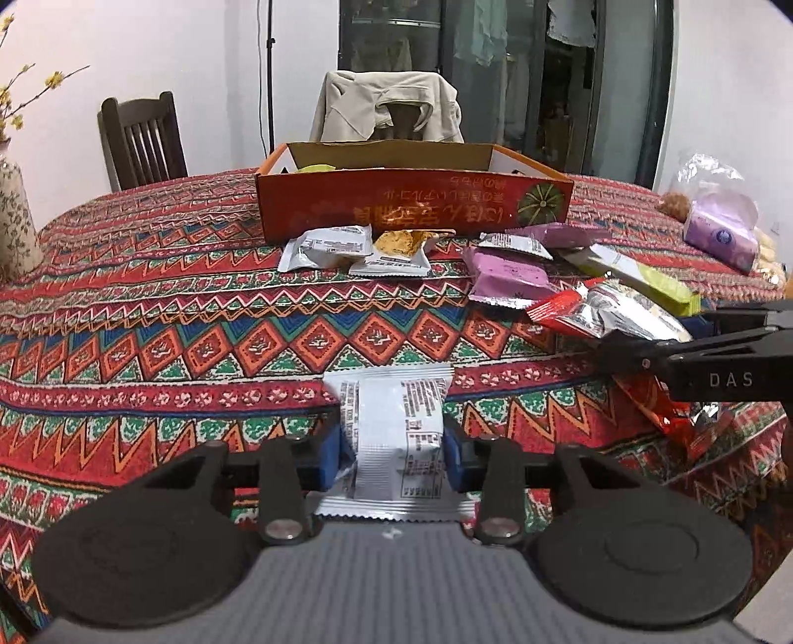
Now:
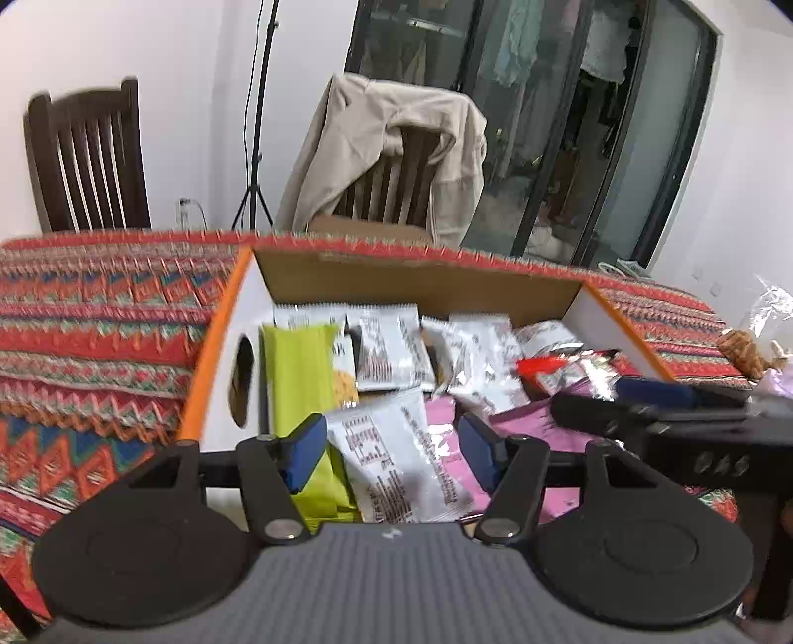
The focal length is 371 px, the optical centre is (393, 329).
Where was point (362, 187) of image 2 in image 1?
hidden
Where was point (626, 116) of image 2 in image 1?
[597, 74]
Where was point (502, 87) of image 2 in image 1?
[482, 66]
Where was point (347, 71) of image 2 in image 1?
[340, 69]
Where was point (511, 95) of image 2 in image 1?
[494, 73]
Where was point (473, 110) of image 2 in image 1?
[443, 83]
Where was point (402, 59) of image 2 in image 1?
[389, 54]
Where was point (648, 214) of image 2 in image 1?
[638, 163]
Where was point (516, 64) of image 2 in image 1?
[490, 43]
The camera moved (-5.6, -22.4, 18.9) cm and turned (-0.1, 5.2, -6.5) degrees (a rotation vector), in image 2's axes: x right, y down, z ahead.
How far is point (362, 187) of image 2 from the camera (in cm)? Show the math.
Match in image 1: hidden, so can't triangulate
Depth ≈ 106.5 cm
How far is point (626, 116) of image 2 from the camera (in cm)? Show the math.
Match in image 1: (597, 74)
Lens distortion: too large to triangulate
Depth ≈ 160.8 cm
